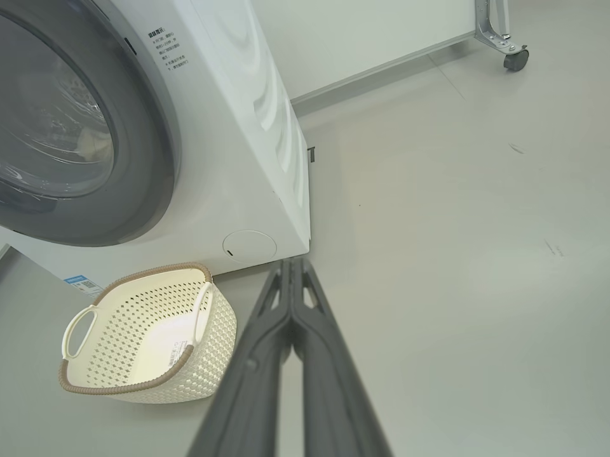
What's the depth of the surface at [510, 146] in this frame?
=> 68.5 cm
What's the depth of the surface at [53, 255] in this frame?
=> 64.1 cm
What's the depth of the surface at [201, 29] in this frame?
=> 37.3 cm
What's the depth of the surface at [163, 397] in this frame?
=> 46.8 cm
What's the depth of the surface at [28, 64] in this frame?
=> 41.5 cm
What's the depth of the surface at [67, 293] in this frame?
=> 92.3 cm
